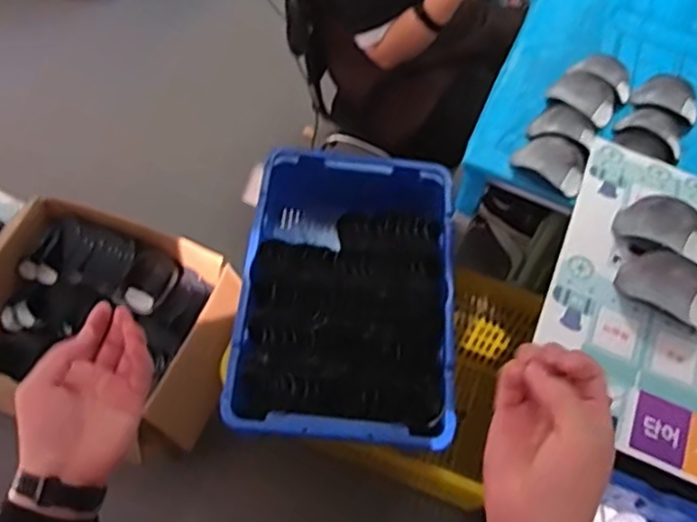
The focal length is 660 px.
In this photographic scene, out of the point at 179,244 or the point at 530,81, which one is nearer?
the point at 530,81

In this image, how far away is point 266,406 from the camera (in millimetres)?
1247

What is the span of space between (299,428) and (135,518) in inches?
29.72

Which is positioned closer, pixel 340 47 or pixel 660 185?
pixel 660 185

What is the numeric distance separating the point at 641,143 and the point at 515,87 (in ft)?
0.94

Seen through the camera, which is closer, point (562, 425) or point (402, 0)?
point (562, 425)

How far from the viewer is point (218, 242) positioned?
7.935 feet

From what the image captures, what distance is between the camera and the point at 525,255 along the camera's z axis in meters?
1.93

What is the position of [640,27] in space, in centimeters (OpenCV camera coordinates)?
(70.2, -56.1, 157.8)

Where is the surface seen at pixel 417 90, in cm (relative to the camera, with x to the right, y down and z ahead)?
(16.7, -41.6, 161.1)

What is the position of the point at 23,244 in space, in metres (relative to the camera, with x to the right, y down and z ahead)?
(-0.756, -0.038, 1.547)

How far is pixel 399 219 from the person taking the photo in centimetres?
148.0

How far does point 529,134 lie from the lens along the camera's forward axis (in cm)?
131.6

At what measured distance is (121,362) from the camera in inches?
23.24

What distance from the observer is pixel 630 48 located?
5.030ft

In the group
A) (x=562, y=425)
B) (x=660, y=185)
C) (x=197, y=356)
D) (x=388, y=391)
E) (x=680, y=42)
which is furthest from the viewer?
(x=680, y=42)

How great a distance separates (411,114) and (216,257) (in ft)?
1.94

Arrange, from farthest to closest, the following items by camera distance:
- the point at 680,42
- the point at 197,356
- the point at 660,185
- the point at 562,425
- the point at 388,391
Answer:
the point at 680,42 > the point at 197,356 > the point at 388,391 > the point at 660,185 > the point at 562,425

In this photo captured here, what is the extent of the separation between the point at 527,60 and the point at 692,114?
0.37 m

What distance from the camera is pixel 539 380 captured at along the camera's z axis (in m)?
0.45

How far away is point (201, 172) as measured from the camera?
2448 millimetres

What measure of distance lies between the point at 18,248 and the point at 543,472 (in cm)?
142.1

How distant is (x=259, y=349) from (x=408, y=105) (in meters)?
0.72
